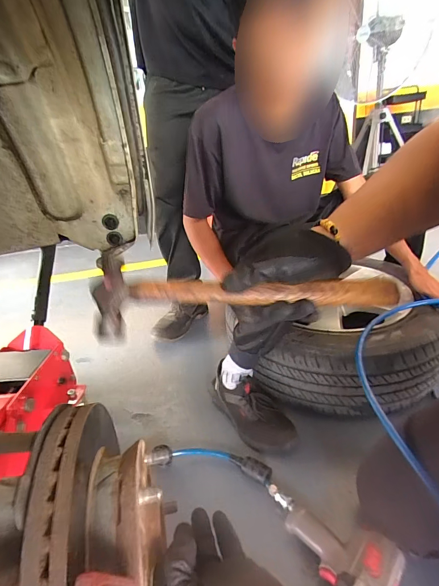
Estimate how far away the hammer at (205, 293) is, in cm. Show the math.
Edges: (92, 297), (400, 297)
True size parallel to the image plane ≈ 34.7 cm
Size in the image = 400 - 92 = 308 px
Focal length ≈ 340 px
Depth = focal length · true size / size in the image = 340 · 34.7 / 308 = 38.3 cm
